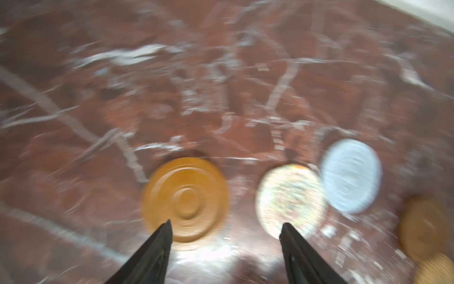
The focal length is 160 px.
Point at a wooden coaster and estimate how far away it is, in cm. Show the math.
Position in the image: (186, 189)
Edge pixels: (151, 177), (221, 226)
Size in pixels = √((221 - 151)² + (226 - 177)²) = 85 px
Actual size ≈ 10.7 cm
Depth = focal length · actual size / size in pixels = 160 · 10.7 / 85 = 20.1 cm
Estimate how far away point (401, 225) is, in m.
0.272
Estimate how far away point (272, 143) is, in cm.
23.4
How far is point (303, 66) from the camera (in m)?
0.244
